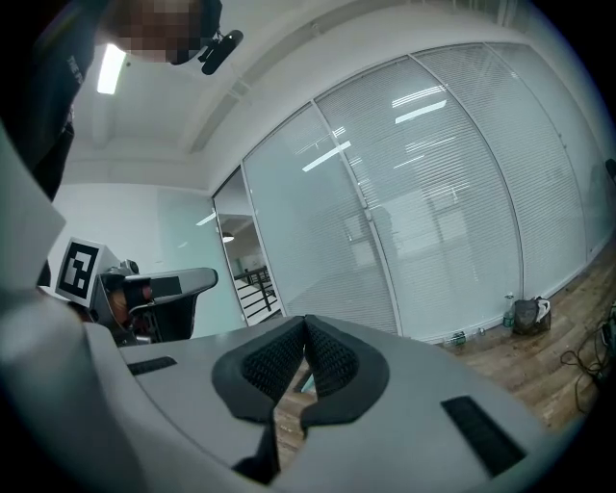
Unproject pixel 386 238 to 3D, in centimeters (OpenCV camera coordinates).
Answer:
(58.9, -4.0, 100.2)

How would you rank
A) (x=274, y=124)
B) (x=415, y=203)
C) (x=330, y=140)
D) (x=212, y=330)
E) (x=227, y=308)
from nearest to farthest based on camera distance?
1. (x=415, y=203)
2. (x=330, y=140)
3. (x=274, y=124)
4. (x=212, y=330)
5. (x=227, y=308)

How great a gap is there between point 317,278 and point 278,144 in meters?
1.479

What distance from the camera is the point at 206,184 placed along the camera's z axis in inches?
89.28

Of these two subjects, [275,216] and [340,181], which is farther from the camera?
[275,216]

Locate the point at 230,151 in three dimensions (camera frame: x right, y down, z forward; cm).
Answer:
(-116.4, -139.8, 184.0)

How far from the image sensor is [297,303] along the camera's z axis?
4.858ft

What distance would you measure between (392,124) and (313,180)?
0.817 meters

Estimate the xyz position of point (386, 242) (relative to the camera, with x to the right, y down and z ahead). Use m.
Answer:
(0.590, -0.011, 1.005)

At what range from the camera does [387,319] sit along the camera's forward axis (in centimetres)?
106.2

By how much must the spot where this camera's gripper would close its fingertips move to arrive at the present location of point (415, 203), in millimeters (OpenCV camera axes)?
(772, -337, 765)

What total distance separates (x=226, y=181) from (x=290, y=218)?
1419 millimetres

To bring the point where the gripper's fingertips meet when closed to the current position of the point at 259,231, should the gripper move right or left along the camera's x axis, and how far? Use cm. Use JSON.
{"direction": "left", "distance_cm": 55.1}

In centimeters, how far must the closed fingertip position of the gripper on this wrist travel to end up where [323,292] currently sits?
129.1

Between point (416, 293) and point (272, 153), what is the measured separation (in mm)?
1921

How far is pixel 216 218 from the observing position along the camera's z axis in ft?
7.326

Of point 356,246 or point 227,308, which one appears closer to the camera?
point 356,246

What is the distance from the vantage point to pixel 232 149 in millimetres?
1812

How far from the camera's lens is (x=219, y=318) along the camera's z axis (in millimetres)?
1835

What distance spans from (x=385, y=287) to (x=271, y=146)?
182.2 centimetres

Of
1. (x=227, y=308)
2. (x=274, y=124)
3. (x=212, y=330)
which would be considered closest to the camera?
(x=274, y=124)

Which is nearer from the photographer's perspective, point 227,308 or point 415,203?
point 415,203

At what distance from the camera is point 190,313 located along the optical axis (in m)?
0.146

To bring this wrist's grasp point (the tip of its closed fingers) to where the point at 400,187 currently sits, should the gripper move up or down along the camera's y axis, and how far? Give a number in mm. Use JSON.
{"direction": "up", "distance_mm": 462}

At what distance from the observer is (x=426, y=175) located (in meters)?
0.801

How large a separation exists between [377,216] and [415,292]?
2.141 feet

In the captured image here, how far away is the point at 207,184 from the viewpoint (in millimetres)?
2253
